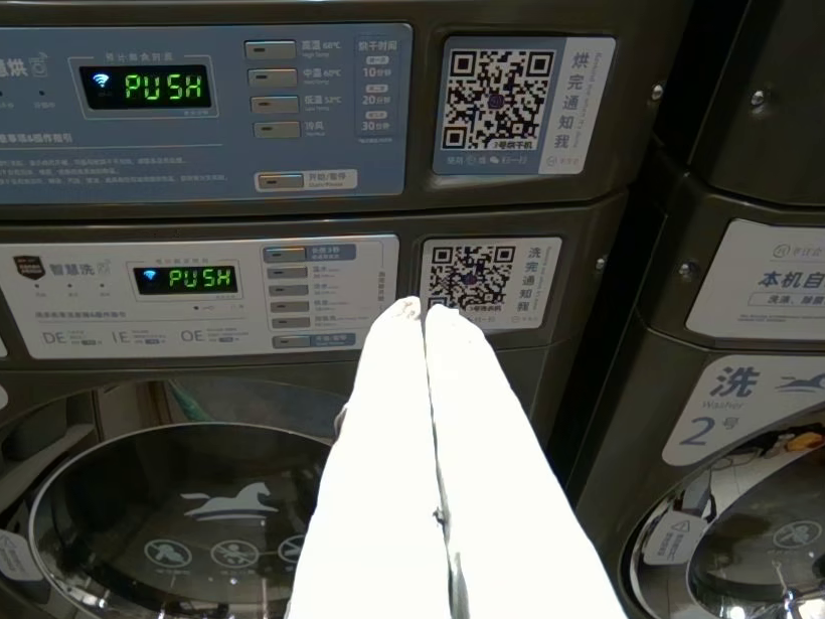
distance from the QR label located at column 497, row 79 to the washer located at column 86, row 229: 280 millimeters
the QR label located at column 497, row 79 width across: 64 millimeters
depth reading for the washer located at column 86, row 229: 440 millimeters
